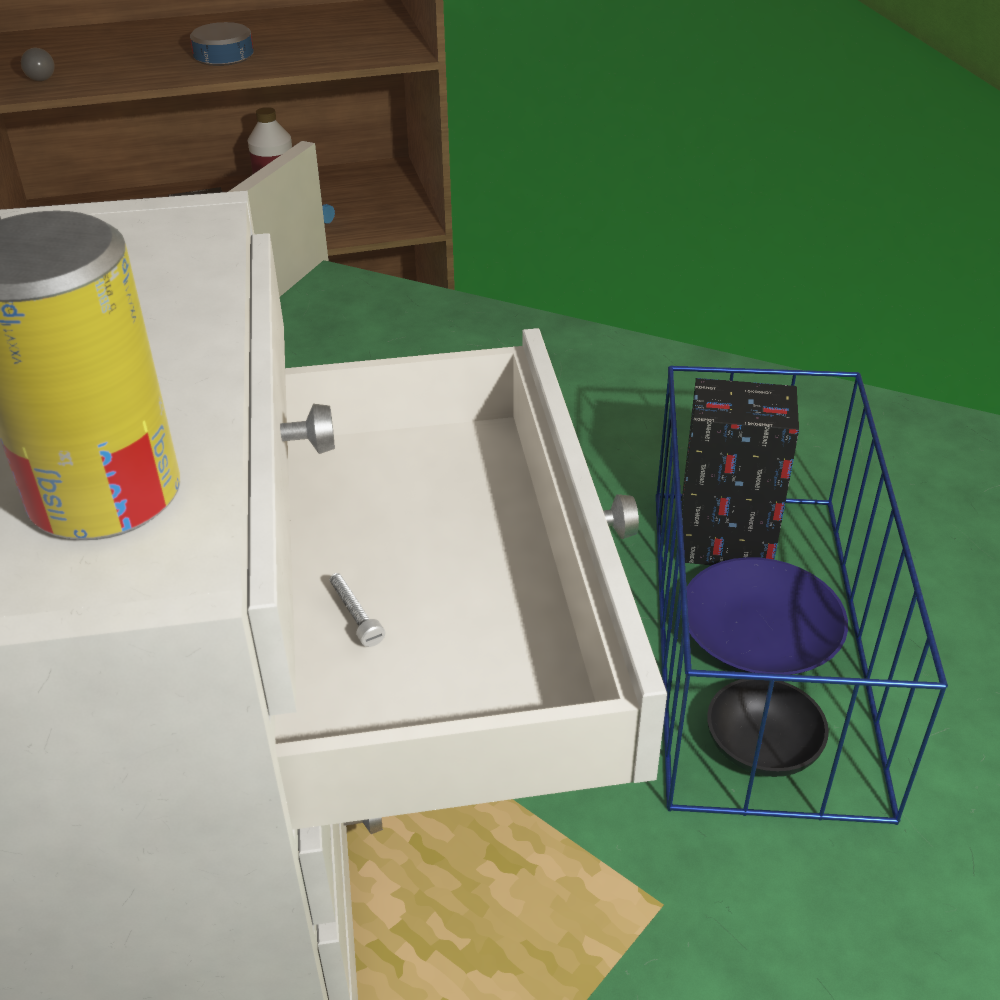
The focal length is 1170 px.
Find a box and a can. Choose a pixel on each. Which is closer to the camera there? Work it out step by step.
Box: pixel (737, 469), depth ≈ 107.1 cm
Can: pixel (79, 380), depth ≈ 44.4 cm
Comparison: 44.4 < 107.1
Closer: can
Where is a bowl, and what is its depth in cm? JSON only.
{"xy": [784, 730], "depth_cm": 98.9}
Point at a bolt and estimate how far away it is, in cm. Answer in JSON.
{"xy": [366, 625], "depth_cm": 67.7}
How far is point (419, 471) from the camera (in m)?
0.810
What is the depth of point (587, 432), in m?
1.321
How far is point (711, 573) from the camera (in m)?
1.108
